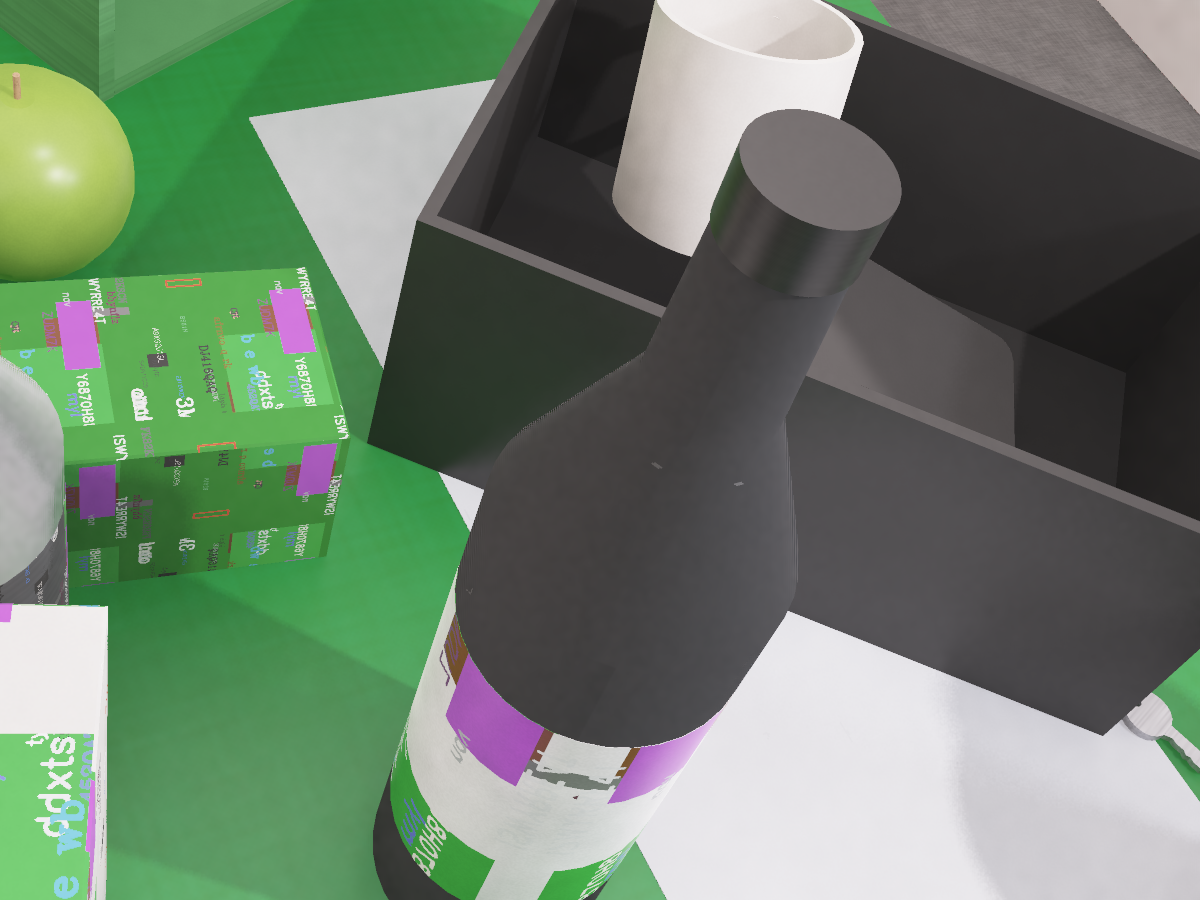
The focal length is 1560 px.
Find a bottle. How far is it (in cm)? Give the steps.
Pixel: (632, 550)
Endpoints: (492, 468), (798, 571)
Size in the image = √((798 - 492)² + (571 - 468)²) = 323 px
Real size ≈ 7.3 cm
Distance = focal length · real size / size in the image = 1560 · 7.3 / 323 = 35.3 cm
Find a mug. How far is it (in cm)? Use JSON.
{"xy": [720, 99], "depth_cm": 52.2}
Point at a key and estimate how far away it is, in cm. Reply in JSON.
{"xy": [1159, 726], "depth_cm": 59.5}
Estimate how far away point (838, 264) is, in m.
0.27
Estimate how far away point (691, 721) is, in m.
0.37
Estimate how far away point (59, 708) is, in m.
0.32
